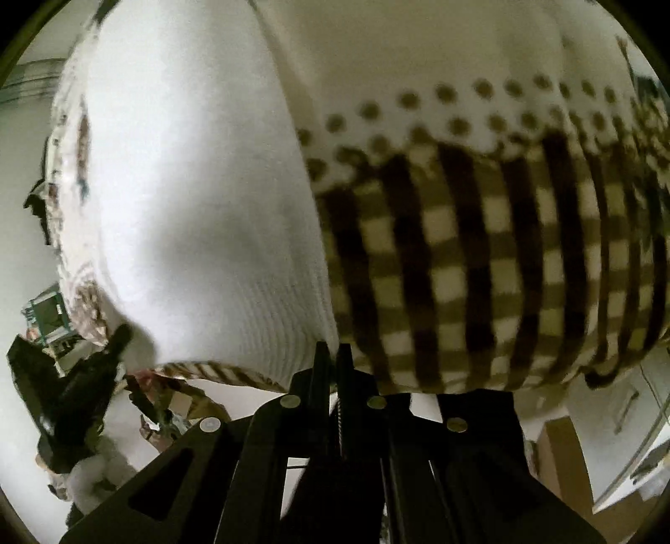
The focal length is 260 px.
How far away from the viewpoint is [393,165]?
10.0 cm

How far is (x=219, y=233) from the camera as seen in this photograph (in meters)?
0.12

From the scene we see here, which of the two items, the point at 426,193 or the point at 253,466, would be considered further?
the point at 426,193

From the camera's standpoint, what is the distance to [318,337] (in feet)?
0.42

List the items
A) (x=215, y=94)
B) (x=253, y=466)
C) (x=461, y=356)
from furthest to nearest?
(x=461, y=356) → (x=215, y=94) → (x=253, y=466)

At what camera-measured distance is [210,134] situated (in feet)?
0.32

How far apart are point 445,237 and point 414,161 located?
0.04 meters

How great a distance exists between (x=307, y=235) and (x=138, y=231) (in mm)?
110

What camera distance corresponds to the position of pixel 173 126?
0.09 m

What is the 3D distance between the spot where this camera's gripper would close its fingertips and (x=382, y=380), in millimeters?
39

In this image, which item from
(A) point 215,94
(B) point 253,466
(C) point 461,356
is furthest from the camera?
(C) point 461,356

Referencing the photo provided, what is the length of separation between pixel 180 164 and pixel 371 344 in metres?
0.14

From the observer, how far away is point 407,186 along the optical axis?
0.10 meters

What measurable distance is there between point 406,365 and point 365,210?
0.09m

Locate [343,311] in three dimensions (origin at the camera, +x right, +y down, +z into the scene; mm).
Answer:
(7, 13, 134)

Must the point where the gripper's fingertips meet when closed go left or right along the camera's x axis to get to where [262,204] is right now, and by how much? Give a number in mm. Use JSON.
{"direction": "left", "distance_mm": 33}

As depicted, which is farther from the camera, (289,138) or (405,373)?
(405,373)

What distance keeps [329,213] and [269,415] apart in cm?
8.9

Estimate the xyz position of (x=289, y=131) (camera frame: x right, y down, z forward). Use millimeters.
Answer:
(-17, -68, 96)

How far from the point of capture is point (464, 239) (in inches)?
3.99

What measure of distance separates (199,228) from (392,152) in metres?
0.10

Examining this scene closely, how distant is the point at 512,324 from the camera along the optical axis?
0.11 m

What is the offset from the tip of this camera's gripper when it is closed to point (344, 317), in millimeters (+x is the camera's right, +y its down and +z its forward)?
(6, -20, 6)

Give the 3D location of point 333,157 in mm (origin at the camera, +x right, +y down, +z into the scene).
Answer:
(2, -58, 107)

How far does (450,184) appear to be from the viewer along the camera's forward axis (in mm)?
95
